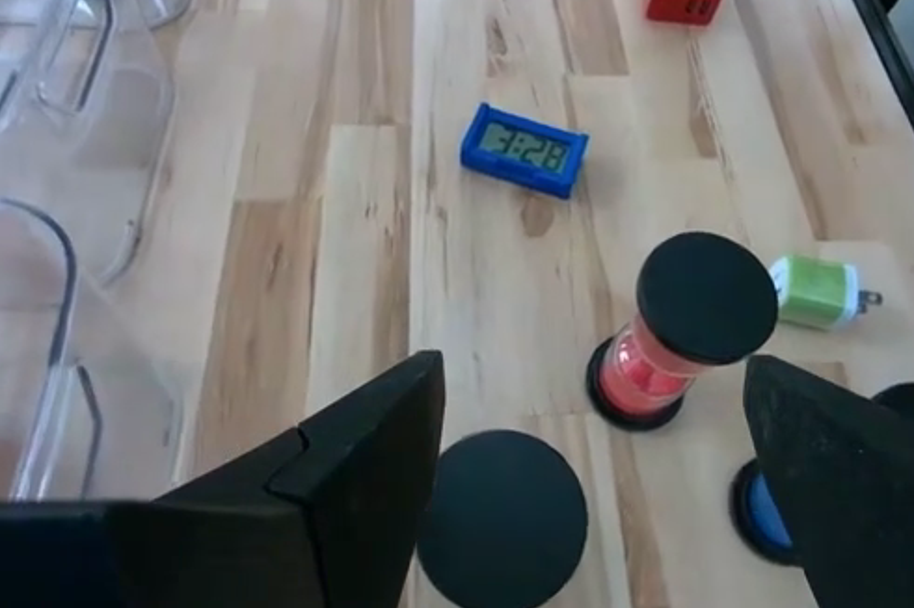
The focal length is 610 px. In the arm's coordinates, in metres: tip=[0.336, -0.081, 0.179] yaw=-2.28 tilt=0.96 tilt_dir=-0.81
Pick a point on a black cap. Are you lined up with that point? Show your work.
Black cap: at (702, 304)
Where the gripper would land if it went straight down: (546, 489)
Error right in the picture ≈ 0.050 m
Error up in the picture ≈ 0.059 m
Picture right, in the arm's axes = (cos(yaw), sin(yaw)) = (cos(-2.28), sin(-2.28)) = (-0.651, -0.759)
Picture up, in the arm's axes = (-sin(yaw), cos(yaw)) = (0.759, -0.651)
Move = error right × picture right + error up × picture up = 0.050 × (-0.651, -0.759) + 0.059 × (0.759, -0.651) = (0.012, -0.076) m
New position = tip + move = (0.336, -0.081) + (0.012, -0.076) = (0.348, -0.157) m
Length of the move = √(0.012² + (-0.076)²) = 0.077 m
Lined up (within 0.02 m)? 0.077 ≥ 0.02, so no
